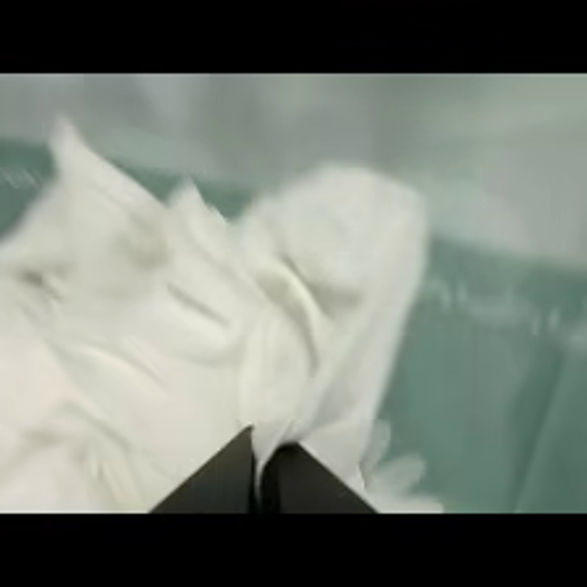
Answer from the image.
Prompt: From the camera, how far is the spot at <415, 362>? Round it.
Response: 27 centimeters

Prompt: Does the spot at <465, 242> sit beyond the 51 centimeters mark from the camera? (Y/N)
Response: N

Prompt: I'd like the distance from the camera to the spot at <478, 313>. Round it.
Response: 25 centimeters

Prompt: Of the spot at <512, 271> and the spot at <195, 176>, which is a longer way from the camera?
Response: The spot at <195, 176>

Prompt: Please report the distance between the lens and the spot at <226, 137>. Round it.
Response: 29 centimeters

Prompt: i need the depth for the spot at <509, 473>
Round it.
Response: 26 centimeters

